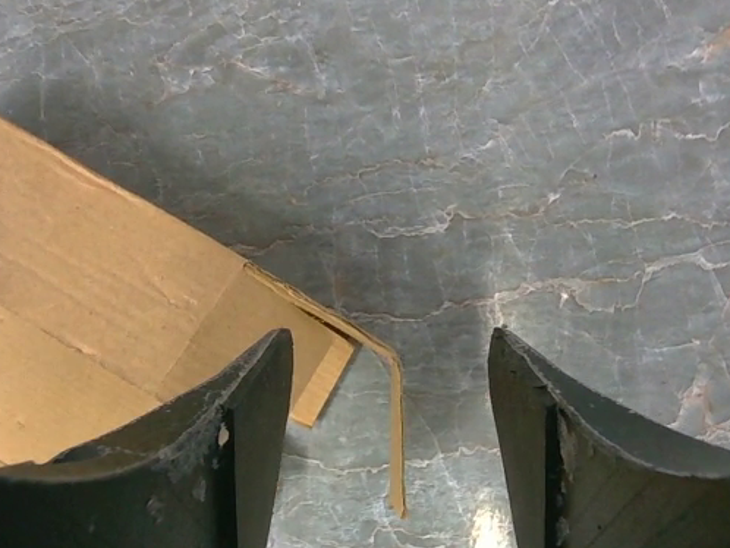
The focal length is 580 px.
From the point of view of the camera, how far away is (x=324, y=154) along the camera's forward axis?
27.0 centimetres

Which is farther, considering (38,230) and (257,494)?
(38,230)

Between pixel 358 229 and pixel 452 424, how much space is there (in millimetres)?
100

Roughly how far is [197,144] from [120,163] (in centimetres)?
3.9

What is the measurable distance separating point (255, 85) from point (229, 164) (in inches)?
1.55

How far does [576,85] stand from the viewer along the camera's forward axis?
0.256 m

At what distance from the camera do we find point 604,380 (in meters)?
0.253

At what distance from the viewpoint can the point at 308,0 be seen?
0.891ft

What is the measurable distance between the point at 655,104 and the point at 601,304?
0.094 meters

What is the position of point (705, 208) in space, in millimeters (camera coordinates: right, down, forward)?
(154, -29, 249)

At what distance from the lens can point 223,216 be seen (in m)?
0.275

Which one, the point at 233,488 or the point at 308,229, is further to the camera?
the point at 308,229

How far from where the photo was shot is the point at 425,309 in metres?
0.263

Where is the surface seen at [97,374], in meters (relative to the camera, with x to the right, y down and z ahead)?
(-0.082, 0.031, 0.181)

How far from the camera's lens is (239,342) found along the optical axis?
18.1 cm

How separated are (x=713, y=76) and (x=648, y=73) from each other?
2.9 cm

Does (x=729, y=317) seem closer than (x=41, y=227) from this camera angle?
No

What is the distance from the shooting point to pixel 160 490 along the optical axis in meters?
0.067

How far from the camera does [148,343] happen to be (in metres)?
0.173

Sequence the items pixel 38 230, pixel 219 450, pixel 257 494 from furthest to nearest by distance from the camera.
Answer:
1. pixel 38 230
2. pixel 257 494
3. pixel 219 450

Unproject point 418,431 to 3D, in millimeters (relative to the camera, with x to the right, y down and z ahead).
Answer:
(25, 73, 263)

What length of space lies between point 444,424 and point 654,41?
199 millimetres

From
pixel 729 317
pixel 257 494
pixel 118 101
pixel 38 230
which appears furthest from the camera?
pixel 118 101
